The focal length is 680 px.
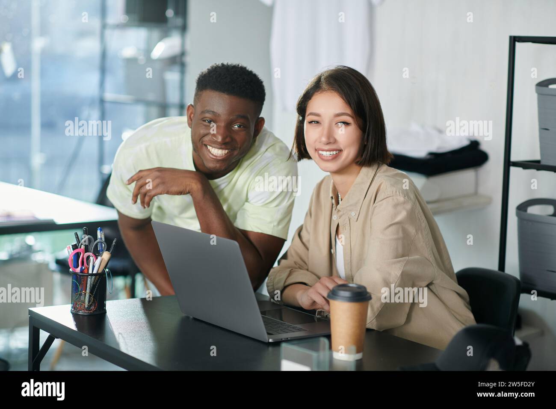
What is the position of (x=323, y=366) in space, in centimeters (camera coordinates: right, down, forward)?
(8, 27, 114)

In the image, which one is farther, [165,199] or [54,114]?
[54,114]

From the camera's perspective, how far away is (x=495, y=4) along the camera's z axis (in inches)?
108

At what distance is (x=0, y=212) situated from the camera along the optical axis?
8.94 ft

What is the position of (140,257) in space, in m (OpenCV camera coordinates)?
(-0.47, 0.18, 2.32)

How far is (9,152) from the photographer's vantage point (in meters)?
4.23

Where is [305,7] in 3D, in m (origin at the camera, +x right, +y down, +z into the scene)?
(0.14, -0.97, 3.33)

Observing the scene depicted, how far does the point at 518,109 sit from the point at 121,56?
2.57m

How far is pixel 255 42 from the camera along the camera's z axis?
3734 mm

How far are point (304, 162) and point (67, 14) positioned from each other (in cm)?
187

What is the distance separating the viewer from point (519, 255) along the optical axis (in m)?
2.34

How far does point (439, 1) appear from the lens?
2.94m

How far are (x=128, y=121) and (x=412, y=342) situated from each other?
330 centimetres

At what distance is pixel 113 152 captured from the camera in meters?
4.43

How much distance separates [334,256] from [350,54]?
1670 mm

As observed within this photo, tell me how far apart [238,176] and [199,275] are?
2.19ft

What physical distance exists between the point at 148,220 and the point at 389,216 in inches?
39.3

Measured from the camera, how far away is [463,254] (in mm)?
2916

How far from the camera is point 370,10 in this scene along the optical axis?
3.16 metres
